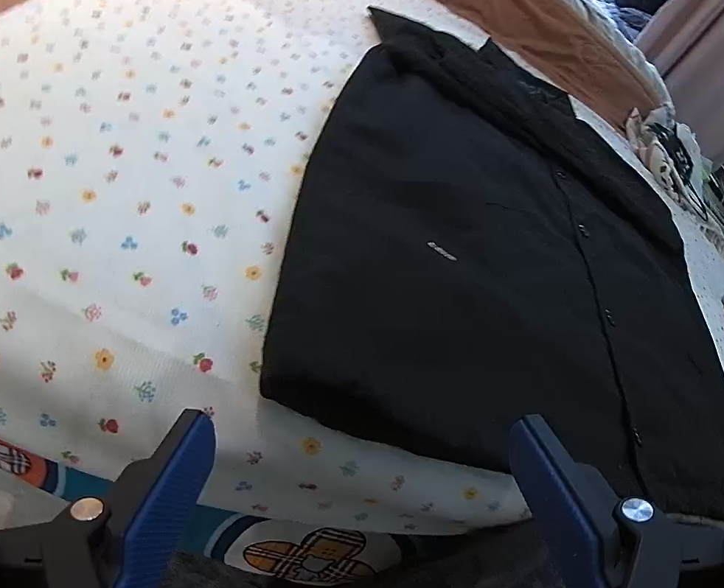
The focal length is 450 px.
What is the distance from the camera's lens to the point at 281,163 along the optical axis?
0.253 m

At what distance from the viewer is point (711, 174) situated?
1535mm

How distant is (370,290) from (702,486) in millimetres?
312

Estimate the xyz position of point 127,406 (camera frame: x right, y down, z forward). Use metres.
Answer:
(-0.085, 0.041, 0.145)

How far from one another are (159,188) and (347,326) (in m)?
0.114

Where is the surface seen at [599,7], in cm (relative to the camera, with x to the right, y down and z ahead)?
(121.6, -146.5, 172.6)

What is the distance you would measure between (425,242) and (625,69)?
1056 millimetres

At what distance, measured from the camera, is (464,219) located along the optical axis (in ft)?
0.934

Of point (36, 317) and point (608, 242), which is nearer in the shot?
point (36, 317)

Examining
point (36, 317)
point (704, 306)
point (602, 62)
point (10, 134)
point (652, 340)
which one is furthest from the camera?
point (602, 62)

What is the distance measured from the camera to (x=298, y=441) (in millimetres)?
169

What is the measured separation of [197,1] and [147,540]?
0.426 metres

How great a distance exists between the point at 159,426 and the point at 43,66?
229 mm

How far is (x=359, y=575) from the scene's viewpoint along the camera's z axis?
33.2cm

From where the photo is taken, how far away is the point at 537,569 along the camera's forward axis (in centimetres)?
18.0

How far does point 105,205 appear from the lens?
17.5 cm

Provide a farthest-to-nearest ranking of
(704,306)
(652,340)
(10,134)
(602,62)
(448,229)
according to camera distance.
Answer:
(602,62) > (704,306) > (652,340) > (448,229) > (10,134)

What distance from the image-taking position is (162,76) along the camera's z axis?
24.8 centimetres

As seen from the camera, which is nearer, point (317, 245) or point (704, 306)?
point (317, 245)

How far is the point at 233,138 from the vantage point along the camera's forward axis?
0.245 m

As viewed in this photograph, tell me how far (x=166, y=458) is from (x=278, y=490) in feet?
0.344

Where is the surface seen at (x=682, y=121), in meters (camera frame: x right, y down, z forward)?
(1.431, -0.772, 1.537)

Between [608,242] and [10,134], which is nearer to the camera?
[10,134]
